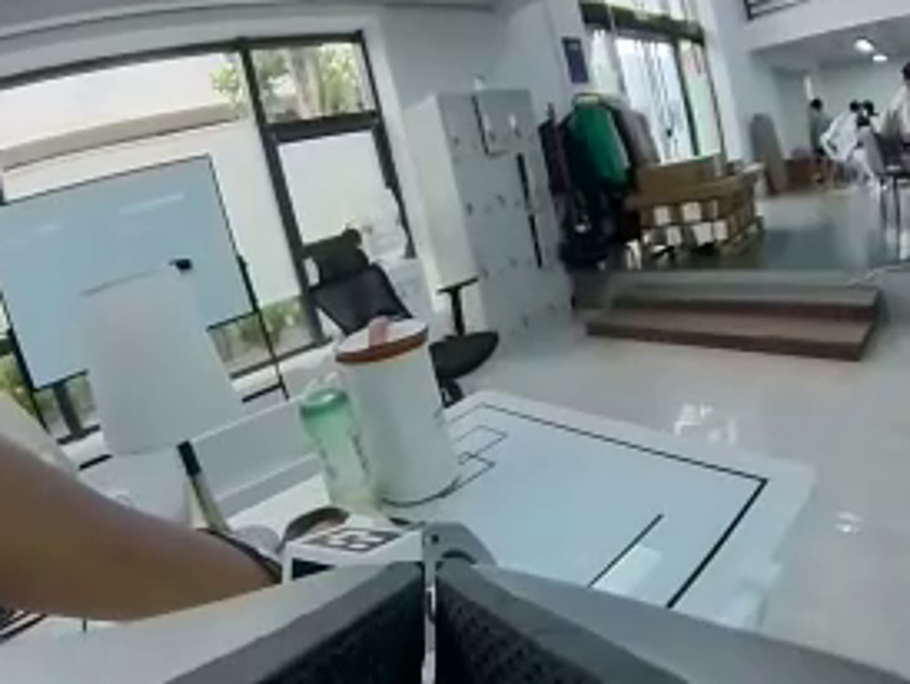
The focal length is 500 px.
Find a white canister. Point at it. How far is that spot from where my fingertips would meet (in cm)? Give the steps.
Where the fingertips would meet: pixel (393, 554), depth ≈ 10.7 cm
White canister: pixel (396, 413), depth ≈ 62.0 cm
Forward = object depth − fingertip depth = 62.0 − 10.7 = 51.3 cm
Right of the fingertips ≈ -2.7 cm
Down from the fingertips ≈ 6.5 cm
Straight-line distance = √(forward² + right² + down²) = √(51.3² + (-2.7)² + 6.5²) = 51.8 cm
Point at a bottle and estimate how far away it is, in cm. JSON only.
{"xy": [330, 453], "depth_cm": 61.3}
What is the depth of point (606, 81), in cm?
497.1
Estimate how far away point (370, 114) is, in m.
3.653
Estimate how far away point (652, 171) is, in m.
3.820
